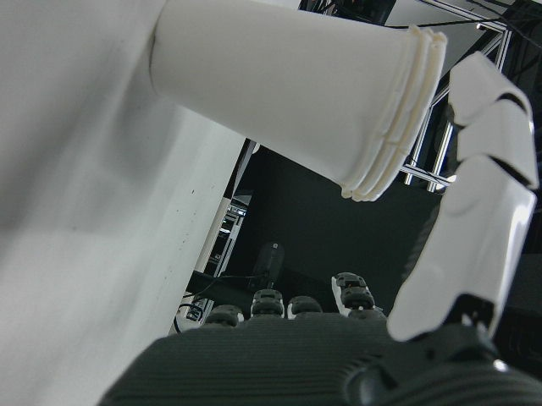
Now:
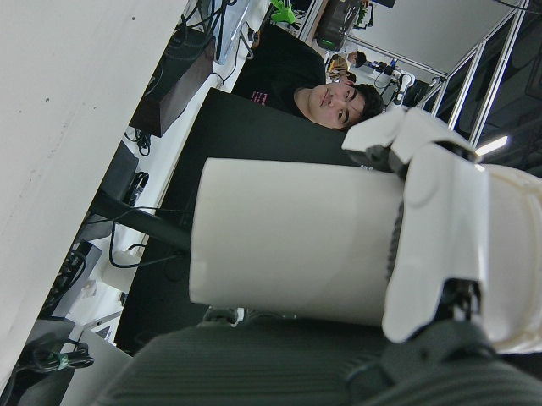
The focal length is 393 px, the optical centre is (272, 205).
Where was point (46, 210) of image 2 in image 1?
[165, 304]
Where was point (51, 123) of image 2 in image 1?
[188, 215]
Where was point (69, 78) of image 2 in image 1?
[208, 164]
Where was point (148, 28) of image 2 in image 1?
hidden
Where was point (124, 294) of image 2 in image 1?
hidden
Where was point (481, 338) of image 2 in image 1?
on the gripper
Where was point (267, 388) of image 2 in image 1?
on the gripper
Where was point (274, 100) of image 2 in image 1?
hidden
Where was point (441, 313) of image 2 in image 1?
on the gripper
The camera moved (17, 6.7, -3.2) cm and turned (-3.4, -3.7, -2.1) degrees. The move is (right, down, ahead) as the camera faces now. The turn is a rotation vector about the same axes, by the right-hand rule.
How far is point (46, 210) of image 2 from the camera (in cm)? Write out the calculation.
Same point in image 1: (165, 304)
Lens distortion: small
With the camera's turn undone = (165, 304) rotated by (3.4, 3.7, 2.1) degrees = (190, 275)
Disparity in x = 190 - 46 = 144 px
Pixels from centre = 190 - 272 = -82 px
Depth = (focal length × move right - pixels from centre × move ahead) / disparity = (393 × 17 - (-82) × (-3.2)) / 144 = (6681 - 262.4) / 144 = 6418.6 / 144 = 44.6 cm
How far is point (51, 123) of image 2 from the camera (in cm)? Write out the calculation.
Same point in image 1: (188, 215)
Lens distortion: small
With the camera's turn undone = (188, 215) rotated by (3.4, 3.7, 2.1) degrees = (214, 189)
Disparity in x = 214 - 51 = 163 px
Pixels from centre = 214 - 272 = -58 px
Depth = (focal length × move right - pixels from centre × move ahead) / disparity = (393 × 17 - (-58) × (-3.2)) / 163 = (6681 - 185.6) / 163 = 6495.4 / 163 = 39.8 cm
